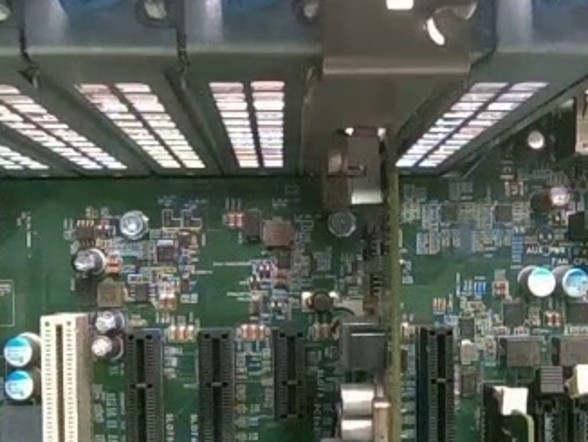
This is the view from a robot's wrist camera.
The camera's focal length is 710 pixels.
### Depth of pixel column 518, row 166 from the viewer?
206 millimeters

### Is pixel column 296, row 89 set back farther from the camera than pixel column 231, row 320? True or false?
false

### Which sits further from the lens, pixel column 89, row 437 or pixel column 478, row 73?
pixel column 89, row 437

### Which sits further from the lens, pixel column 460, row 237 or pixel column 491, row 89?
pixel column 460, row 237

